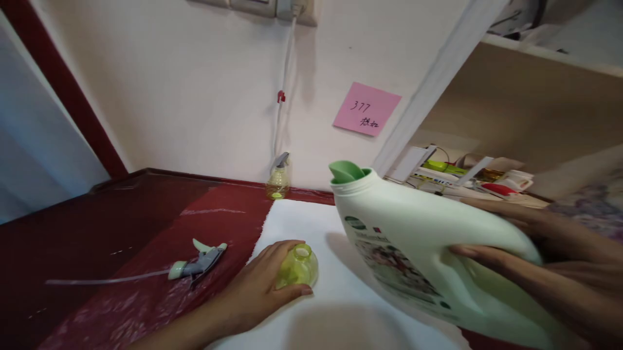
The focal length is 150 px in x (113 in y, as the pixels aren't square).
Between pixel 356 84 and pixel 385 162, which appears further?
pixel 385 162

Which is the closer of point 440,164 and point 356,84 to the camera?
point 356,84

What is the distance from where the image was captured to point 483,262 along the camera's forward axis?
12.6cm

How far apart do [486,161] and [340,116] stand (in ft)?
2.010

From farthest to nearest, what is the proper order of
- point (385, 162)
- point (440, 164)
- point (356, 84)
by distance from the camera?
point (440, 164), point (385, 162), point (356, 84)

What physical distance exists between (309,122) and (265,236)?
0.406m

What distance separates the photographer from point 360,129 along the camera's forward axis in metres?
0.441

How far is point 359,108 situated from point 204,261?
57.0cm

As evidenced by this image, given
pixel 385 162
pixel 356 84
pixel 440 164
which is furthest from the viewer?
pixel 440 164

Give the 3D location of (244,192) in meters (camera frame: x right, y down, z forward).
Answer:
(-0.209, 0.078, 0.516)

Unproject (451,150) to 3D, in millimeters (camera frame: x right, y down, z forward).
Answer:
(852, -185, 900)

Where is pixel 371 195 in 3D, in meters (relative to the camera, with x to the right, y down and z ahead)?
(0.069, 0.029, 0.163)

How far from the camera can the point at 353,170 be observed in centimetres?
18.7

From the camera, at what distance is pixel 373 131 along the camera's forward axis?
0.445 metres

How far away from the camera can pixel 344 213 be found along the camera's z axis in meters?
0.189

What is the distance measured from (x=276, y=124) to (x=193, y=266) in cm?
44.6

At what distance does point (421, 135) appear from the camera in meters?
0.881

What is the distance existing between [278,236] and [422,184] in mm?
616

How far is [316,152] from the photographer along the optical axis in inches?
19.26

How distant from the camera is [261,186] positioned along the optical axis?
22.19 inches

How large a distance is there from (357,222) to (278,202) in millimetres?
333

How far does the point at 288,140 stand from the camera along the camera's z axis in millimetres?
471
